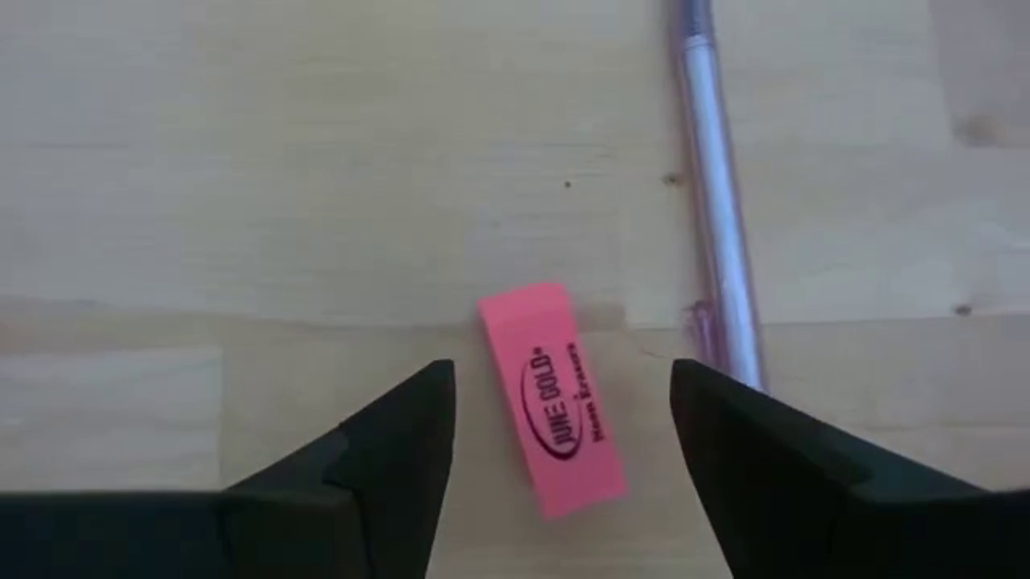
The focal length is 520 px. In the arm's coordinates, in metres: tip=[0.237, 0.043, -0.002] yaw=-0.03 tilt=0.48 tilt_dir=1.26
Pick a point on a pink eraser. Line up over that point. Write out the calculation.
Pink eraser: pixel (564, 425)
Going straight down, the gripper lands at: (561, 383)
Error right in the picture ≈ 0.000 m
Error up in the picture ≈ -0.009 m
Picture right, in the arm's axes = (cos(yaw), sin(yaw)) = (cos(-0.03), sin(-0.03)) = (1.000, -0.030)
Picture up, in the arm's axes = (-sin(yaw), cos(yaw)) = (0.030, 1.000)
Move = error right * picture right + error up * picture up = 0.000 * (1.000, -0.030) + (-0.009) * (0.030, 1.000) = (0.000, -0.009) m
Goal = tip + move = (0.237, 0.043) + (0.000, -0.009) = (0.237, 0.034) m
Length of the move = sqrt(0.000^2 + (-0.009)^2) = 0.009 m
Lined up already (within 0.02 m)? 0.009 < 0.02, so yes
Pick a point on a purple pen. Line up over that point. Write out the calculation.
Purple pen: pixel (716, 211)
Going straight down, the gripper lands at: (561, 383)
Error right in the picture ≈ 0.040 m
Error up in the picture ≈ 0.040 m
Picture right, in the arm's axes = (cos(yaw), sin(yaw)) = (cos(-0.03), sin(-0.03)) = (1.000, -0.030)
Picture up, in the arm's axes = (-sin(yaw), cos(yaw)) = (0.030, 1.000)
Move = error right * picture right + error up * picture up = 0.040 * (1.000, -0.030) + 0.040 * (0.030, 1.000) = (0.041, 0.039) m
Goal = tip + move = (0.237, 0.043) + (0.041, 0.039) = (0.278, 0.082) m
Length of the move = sqrt(0.041^2 + 0.039^2) = 0.057 m
Lined up already (within 0.02 m)? 0.057 >= 0.02, so no
